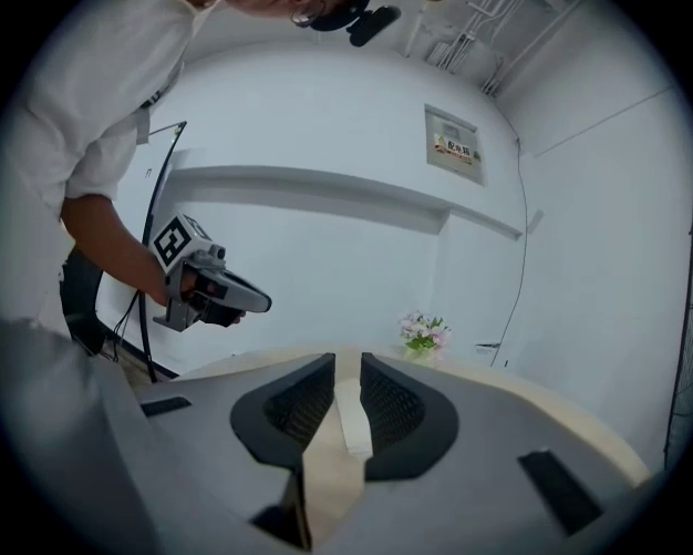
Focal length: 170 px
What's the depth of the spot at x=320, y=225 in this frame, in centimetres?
85.8 cm
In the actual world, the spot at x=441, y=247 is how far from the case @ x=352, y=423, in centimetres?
93.8 cm
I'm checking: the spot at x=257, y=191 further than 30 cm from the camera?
yes
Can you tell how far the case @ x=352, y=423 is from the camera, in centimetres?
22.9 cm
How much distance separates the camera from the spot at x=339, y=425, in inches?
9.3 in
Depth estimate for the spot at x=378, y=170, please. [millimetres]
727 mm
